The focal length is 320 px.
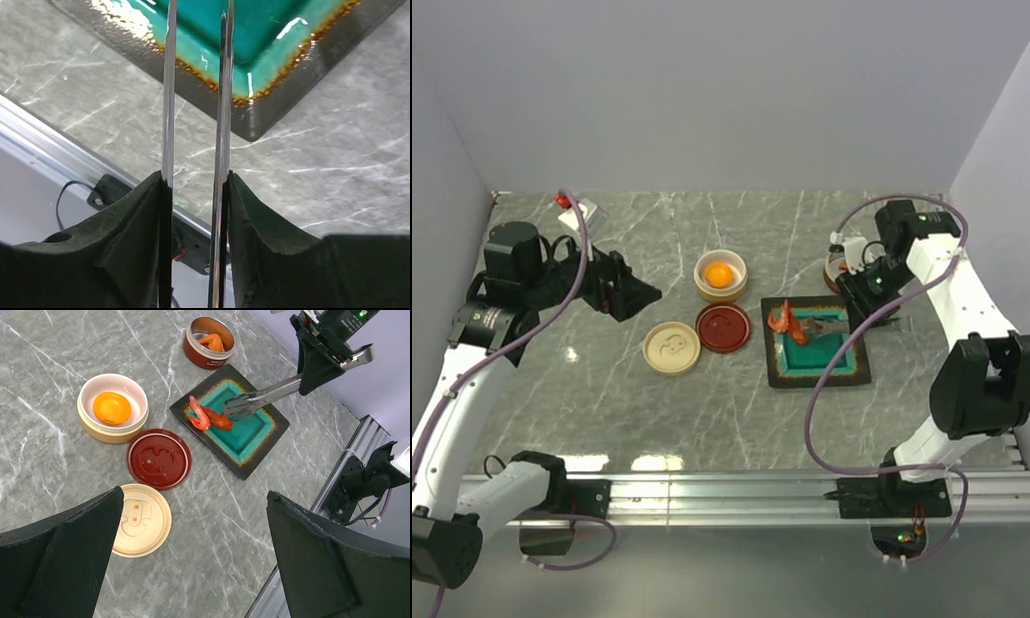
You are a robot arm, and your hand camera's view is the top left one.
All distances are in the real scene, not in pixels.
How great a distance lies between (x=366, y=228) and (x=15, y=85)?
40.4 centimetres

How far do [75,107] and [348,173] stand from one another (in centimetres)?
28.3

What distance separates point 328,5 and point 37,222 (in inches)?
20.41

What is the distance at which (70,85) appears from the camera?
0.320 metres

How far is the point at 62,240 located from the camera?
0.073 meters

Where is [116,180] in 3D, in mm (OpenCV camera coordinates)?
(-109, 33, 396)

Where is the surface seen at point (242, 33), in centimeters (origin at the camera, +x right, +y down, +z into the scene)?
(2.8, -8.8, 22.9)

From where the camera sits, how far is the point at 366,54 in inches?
8.92

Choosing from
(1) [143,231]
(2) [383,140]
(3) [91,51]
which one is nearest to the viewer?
(1) [143,231]

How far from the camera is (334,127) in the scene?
272 millimetres

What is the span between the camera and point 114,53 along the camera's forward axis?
0.928 feet

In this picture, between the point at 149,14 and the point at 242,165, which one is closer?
the point at 149,14

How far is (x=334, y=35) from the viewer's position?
0.665 ft

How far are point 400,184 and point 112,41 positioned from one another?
11.06 inches

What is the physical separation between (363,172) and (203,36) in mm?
189

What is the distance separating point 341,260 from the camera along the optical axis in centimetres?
3.3

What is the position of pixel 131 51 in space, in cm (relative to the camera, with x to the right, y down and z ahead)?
(-5.9, -8.2, 25.3)

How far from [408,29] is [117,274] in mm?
234

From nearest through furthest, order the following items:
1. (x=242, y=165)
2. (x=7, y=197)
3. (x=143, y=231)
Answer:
(x=143, y=231), (x=242, y=165), (x=7, y=197)

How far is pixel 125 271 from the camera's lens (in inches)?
3.30

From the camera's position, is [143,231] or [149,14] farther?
[149,14]

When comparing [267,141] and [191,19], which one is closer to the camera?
[191,19]

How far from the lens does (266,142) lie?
300 millimetres
